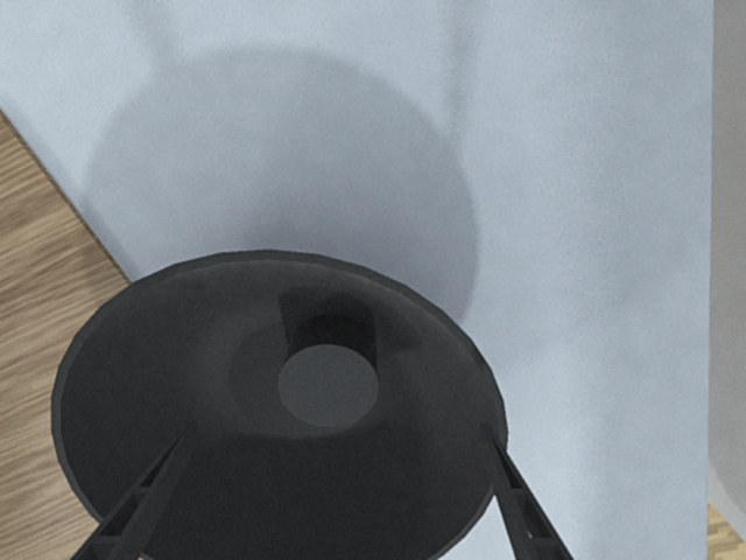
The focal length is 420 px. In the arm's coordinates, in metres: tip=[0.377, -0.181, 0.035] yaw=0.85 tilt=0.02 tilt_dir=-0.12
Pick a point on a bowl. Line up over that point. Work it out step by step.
Bowl: pixel (251, 441)
Where the gripper would land: (343, 375)
Offset right in the picture ~ -0.043 m
Offset up in the picture ~ -0.052 m
Picture right, in the arm's axes = (cos(yaw), sin(yaw)) = (cos(0.85), sin(0.85)) = (0.660, 0.751)
Picture up, in the arm's axes = (-sin(yaw), cos(yaw)) = (-0.751, 0.660)
Move = offset right * picture right + offset up * picture up = -0.043 * (0.660, 0.751) + (-0.052) * (-0.751, 0.660) = (0.011, -0.067) m
New position = tip + move = (0.377, -0.181) + (0.011, -0.067) = (0.388, -0.248) m
Distance to move = sqrt(0.011**2 + (-0.067)**2) = 0.068 m
Lined up before moving (within 0.02 m)? 0.068 >= 0.02, so no
